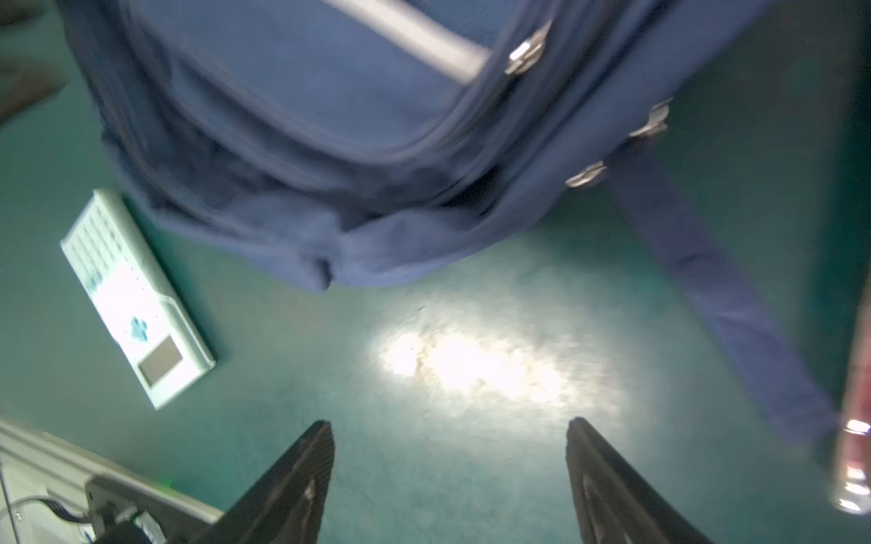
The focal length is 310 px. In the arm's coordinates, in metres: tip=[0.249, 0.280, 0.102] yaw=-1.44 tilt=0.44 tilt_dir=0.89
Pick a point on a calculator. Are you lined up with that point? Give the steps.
Calculator: at (136, 301)
Spot straight below the gripper: (487, 335)
Gap right in the picture ~ -0.302 m
Gap up in the picture ~ -0.002 m
Picture right, in the arm's axes = (cos(yaw), sin(yaw)) = (cos(-1.44), sin(-1.44)) = (0.130, -0.991)
Picture up, in the arm's axes = (-sin(yaw), cos(yaw)) = (0.991, 0.130)
Move = gap right * picture right + gap up * picture up = -0.302 * (0.130, -0.991) + (-0.002) * (0.991, 0.130) = (-0.041, 0.299) m
Target = tip + move = (0.249, 0.280) + (-0.041, 0.299) = (0.208, 0.579) m
Distance to move = sqrt((-0.041)**2 + 0.299**2) = 0.302 m
Lined up (within 0.02 m)? 0.302 >= 0.02, so no
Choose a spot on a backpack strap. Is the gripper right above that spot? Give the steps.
Backpack strap: at (707, 283)
Spot straight below the gripper: (487, 335)
Gap right in the picture ~ 0.105 m
Gap up in the picture ~ 0.039 m
Picture right, in the arm's axes = (cos(yaw), sin(yaw)) = (cos(-1.44), sin(-1.44)) = (0.130, -0.991)
Picture up, in the arm's axes = (-sin(yaw), cos(yaw)) = (0.991, 0.130)
Move = gap right * picture right + gap up * picture up = 0.105 * (0.130, -0.991) + 0.039 * (0.991, 0.130) = (0.052, -0.099) m
Target = tip + move = (0.249, 0.280) + (0.052, -0.099) = (0.301, 0.181) m
Distance to move = sqrt(0.052**2 + (-0.099)**2) = 0.112 m
Lined up (within 0.02 m)? 0.112 >= 0.02, so no
